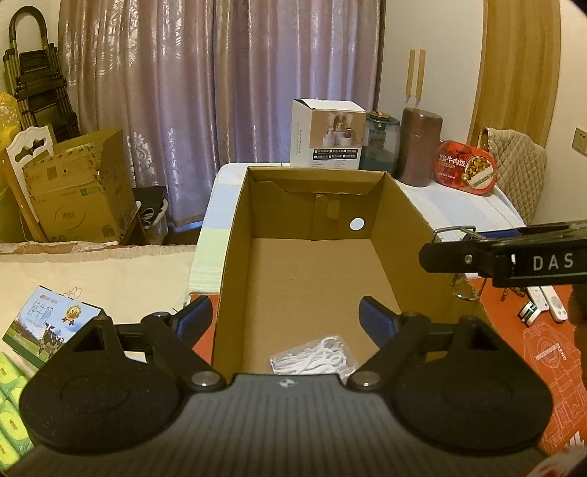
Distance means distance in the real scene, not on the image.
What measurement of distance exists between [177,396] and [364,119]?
1.994ft

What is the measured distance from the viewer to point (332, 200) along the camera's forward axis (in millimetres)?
412

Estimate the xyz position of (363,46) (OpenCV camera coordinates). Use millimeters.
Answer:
(416, -1019, 1198)

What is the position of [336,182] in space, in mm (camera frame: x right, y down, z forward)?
(74, -75, 394)

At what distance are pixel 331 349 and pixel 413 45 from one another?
1231 mm

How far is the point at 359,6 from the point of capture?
1.060m

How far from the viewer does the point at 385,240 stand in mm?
396

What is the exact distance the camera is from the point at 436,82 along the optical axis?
31.67 inches

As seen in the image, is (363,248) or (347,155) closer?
(363,248)

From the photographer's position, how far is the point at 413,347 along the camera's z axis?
72mm

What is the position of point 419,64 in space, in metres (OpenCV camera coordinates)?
(0.545, -0.695, 0.869)

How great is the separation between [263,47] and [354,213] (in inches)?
47.45

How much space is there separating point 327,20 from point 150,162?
1.296 meters

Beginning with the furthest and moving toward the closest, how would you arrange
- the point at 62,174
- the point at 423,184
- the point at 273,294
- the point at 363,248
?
1. the point at 62,174
2. the point at 423,184
3. the point at 363,248
4. the point at 273,294

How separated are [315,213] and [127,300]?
0.578 metres

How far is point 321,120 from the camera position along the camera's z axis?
0.527m

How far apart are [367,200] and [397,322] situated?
342 millimetres

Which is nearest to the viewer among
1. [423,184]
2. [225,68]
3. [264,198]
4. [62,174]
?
[264,198]

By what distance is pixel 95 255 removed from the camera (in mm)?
786

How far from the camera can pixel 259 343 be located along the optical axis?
0.295m

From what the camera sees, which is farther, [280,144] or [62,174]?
[280,144]

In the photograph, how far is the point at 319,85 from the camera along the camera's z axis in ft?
4.261
